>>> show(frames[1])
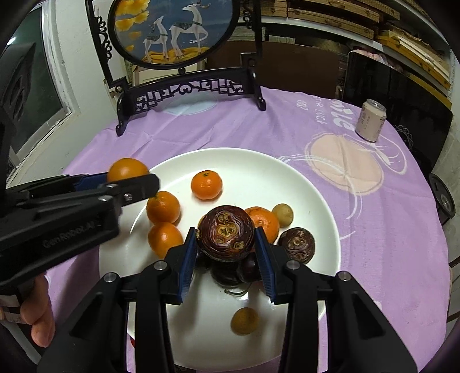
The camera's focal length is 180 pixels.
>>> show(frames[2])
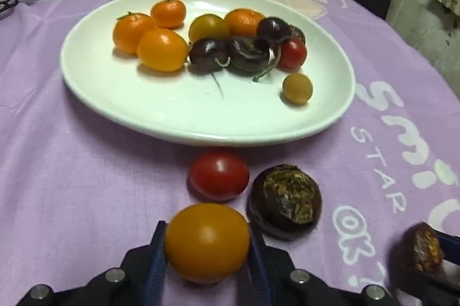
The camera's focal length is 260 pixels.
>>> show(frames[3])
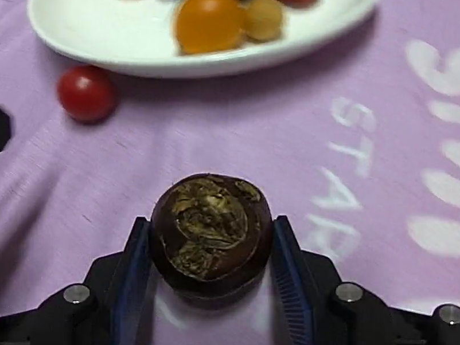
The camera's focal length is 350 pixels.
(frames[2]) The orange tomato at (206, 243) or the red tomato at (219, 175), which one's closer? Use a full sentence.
Out of the red tomato at (219, 175) and the orange tomato at (206, 243), closest to the camera is the orange tomato.
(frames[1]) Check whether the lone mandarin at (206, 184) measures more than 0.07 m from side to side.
no
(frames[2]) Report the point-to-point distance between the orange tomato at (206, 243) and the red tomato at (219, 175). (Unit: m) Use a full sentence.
The direct distance between the orange tomato at (206, 243) and the red tomato at (219, 175) works out to 0.05 m.
